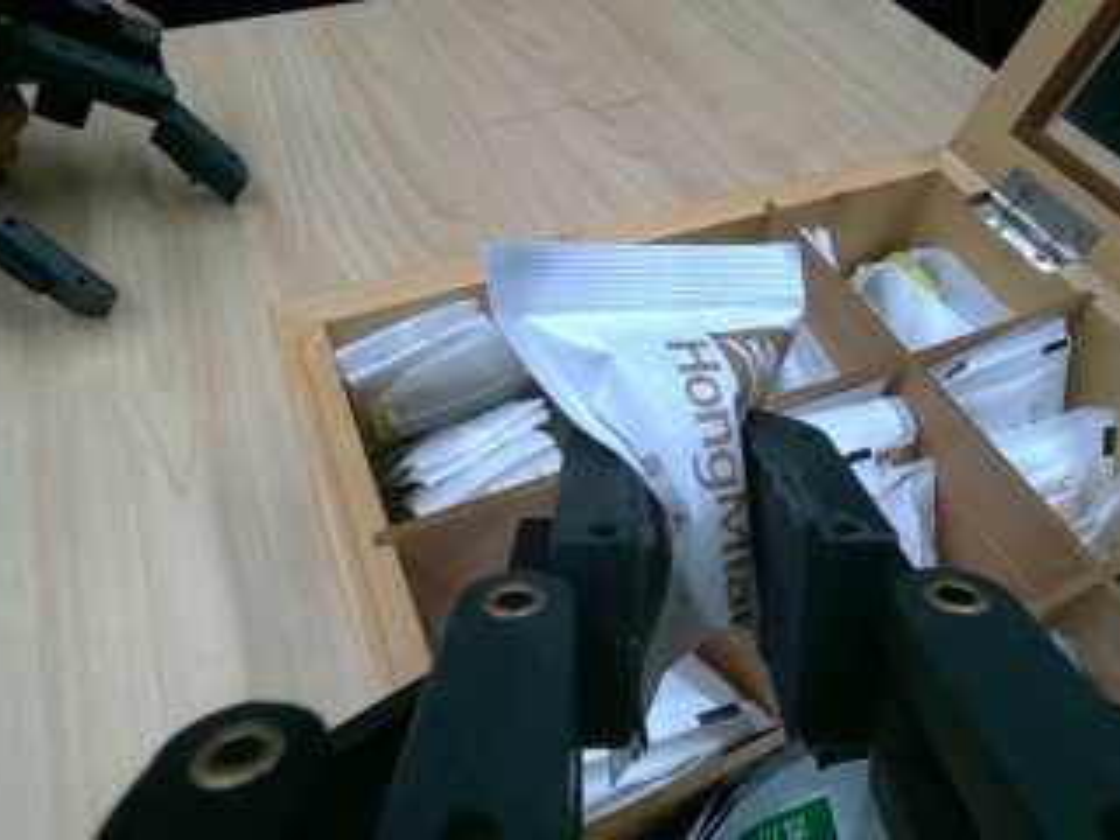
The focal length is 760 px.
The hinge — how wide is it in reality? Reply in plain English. 1.8 centimeters wide.
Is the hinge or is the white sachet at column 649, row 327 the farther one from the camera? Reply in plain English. The hinge is farther.
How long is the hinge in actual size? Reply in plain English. Somewhere around 3.6 centimeters.
